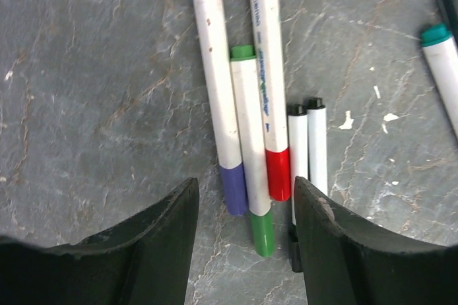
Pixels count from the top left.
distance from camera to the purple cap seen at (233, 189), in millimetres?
159 millimetres.
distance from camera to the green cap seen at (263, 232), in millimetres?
169 millimetres.
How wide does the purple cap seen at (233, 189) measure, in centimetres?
1.3 centimetres.
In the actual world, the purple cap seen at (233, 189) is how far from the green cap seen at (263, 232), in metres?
0.033 metres.
